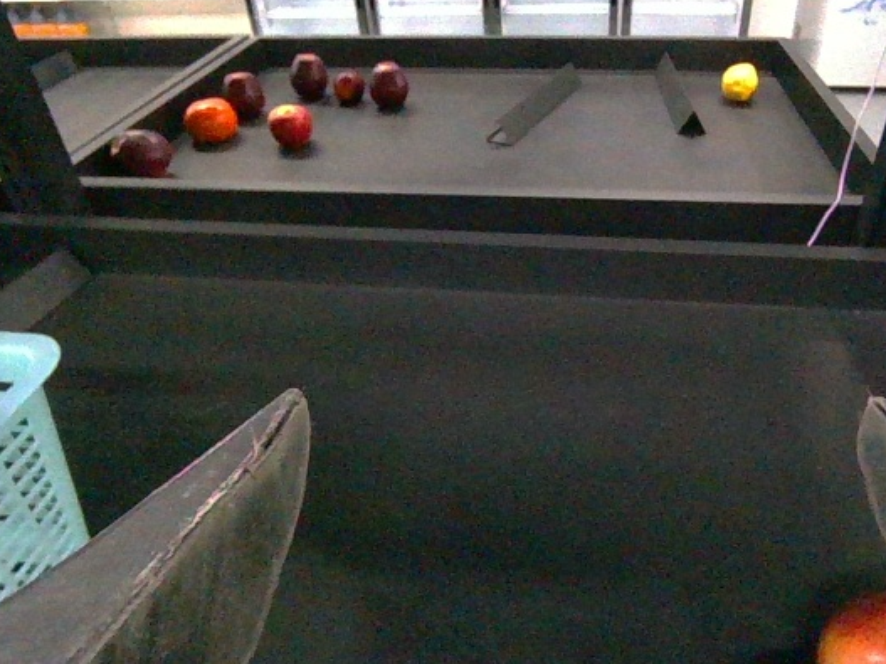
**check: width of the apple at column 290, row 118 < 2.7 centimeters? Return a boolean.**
False

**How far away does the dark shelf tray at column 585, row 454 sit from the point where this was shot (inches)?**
23.3

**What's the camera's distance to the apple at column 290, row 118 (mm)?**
1075

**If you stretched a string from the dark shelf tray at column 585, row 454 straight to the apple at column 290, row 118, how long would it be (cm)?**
76.6

